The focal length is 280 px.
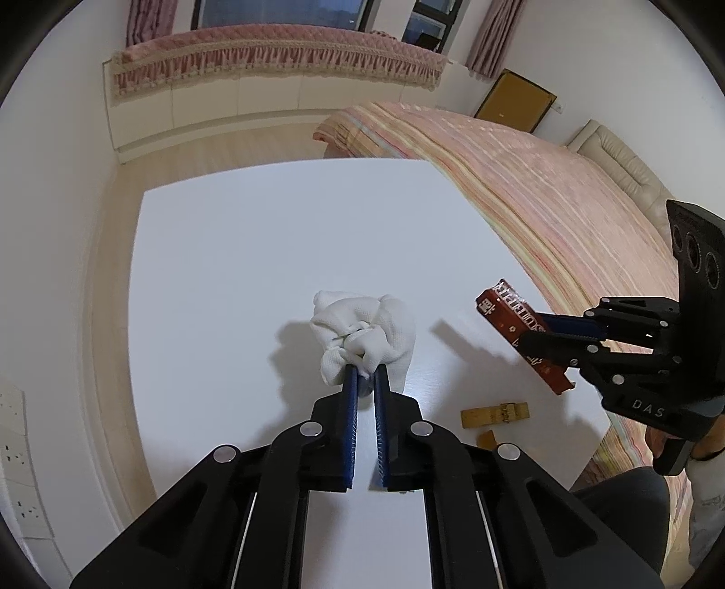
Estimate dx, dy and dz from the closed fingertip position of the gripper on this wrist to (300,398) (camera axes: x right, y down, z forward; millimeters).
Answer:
(-36, 15, 13)

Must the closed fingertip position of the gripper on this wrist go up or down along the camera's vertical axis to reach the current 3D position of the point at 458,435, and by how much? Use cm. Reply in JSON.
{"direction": "down", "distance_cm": 4.4}

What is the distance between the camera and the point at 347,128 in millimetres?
652

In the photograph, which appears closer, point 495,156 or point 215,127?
point 495,156

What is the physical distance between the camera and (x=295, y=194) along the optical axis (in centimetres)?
23.1

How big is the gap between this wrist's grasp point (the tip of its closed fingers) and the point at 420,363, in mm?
55

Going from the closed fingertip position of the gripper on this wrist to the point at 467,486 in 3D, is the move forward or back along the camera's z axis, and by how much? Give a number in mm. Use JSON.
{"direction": "back", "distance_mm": 77}

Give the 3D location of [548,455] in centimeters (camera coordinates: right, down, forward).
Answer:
(13.7, 11.2, 15.5)

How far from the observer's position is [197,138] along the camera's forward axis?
3.495 feet

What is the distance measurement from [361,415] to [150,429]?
12.2 cm

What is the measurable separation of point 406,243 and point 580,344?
158 millimetres

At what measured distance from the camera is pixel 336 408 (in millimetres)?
90

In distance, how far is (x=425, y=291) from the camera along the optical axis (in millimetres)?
207

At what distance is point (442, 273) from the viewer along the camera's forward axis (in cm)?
22.3

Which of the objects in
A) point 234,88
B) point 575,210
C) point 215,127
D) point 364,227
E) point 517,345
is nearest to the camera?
point 517,345

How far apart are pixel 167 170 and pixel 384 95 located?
129.8 centimetres

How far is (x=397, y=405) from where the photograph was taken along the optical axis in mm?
90

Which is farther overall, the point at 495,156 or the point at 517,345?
the point at 495,156

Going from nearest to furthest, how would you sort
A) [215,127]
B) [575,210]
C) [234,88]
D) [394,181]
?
[394,181] < [575,210] < [234,88] < [215,127]

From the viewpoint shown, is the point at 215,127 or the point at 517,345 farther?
the point at 215,127

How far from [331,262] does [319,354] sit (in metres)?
0.071

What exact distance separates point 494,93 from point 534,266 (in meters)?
2.701

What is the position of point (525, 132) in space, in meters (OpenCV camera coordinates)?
(0.900, -0.980, 1.153)

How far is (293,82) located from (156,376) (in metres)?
1.535

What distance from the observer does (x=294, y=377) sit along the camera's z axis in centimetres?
14.9

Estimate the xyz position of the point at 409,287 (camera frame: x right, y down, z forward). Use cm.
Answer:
(3.2, -1.5, 20.5)

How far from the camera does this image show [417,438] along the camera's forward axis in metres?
0.073
